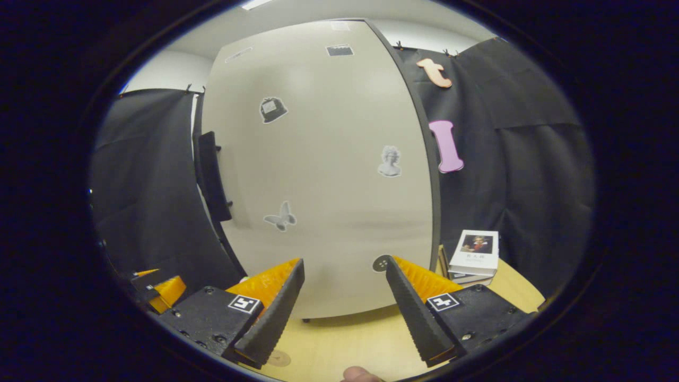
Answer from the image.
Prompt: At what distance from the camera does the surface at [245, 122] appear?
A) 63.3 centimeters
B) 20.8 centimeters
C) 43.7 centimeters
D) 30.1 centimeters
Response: B) 20.8 centimeters

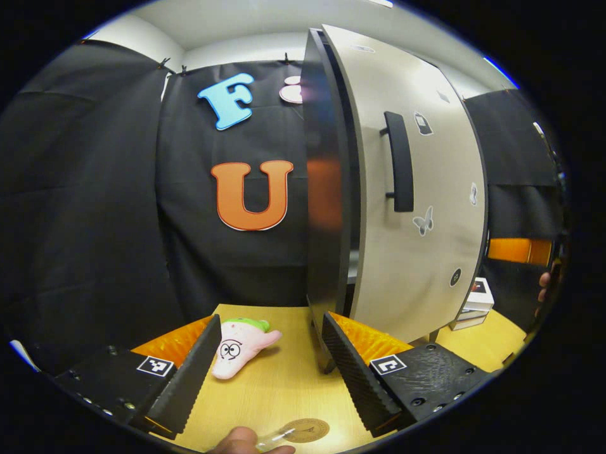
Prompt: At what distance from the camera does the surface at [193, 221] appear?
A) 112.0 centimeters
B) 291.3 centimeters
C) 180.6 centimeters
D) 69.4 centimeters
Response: D) 69.4 centimeters

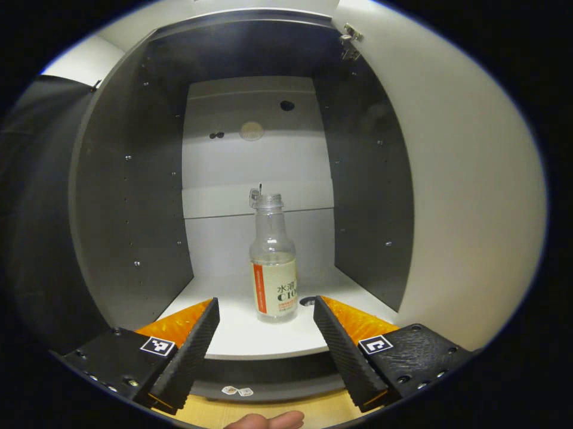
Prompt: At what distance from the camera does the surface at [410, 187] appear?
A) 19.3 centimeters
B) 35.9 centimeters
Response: A) 19.3 centimeters

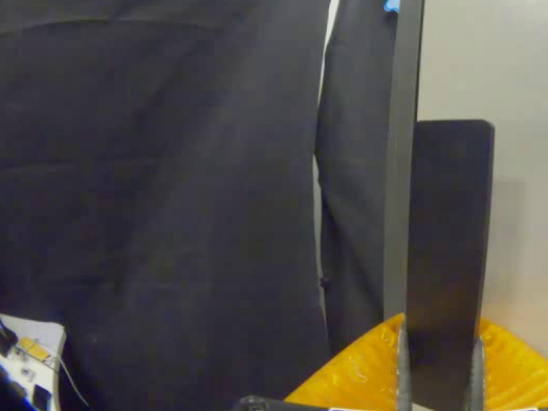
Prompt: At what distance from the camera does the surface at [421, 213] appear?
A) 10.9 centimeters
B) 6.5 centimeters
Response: A) 10.9 centimeters

